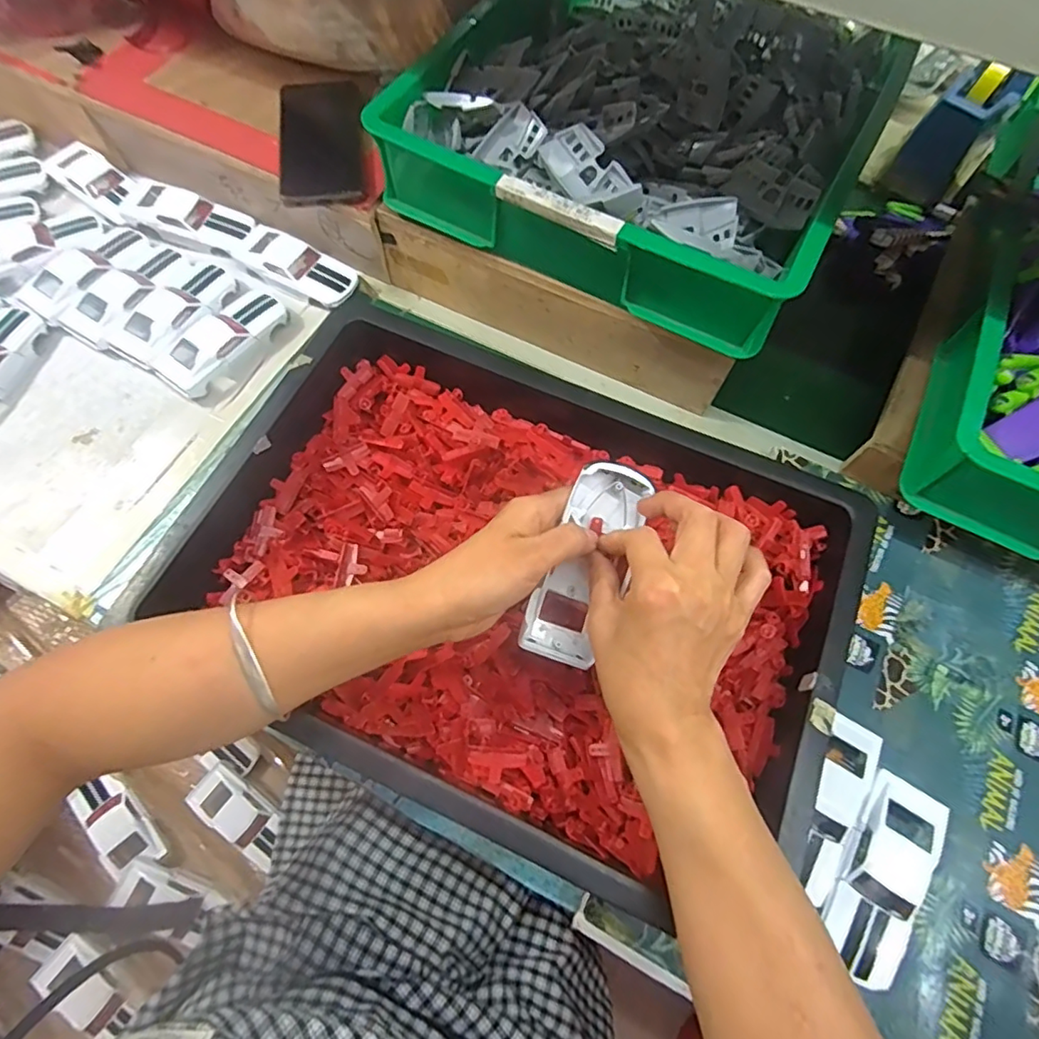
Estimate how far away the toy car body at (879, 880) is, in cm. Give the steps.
Edges: (923, 793), (852, 978)
Physical size ≈ 13.3 cm
Size in the image = sqrt((923 - 852)^2 + (978 - 793)^2) = 198 px
Focal length ≈ 580 px
Depth = focal length * physical size / size in the image = 580 * 13.3 / 198 = 39.0 cm
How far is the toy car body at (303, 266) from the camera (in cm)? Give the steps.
Edges: (244, 238), (351, 295)
Physical size ≈ 12.6 cm
Size in the image = sqrt((351 - 244)^2 + (295 - 238)^2) = 121 px
Depth = focal length * physical size / size in the image = 580 * 12.6 / 121 = 60.4 cm
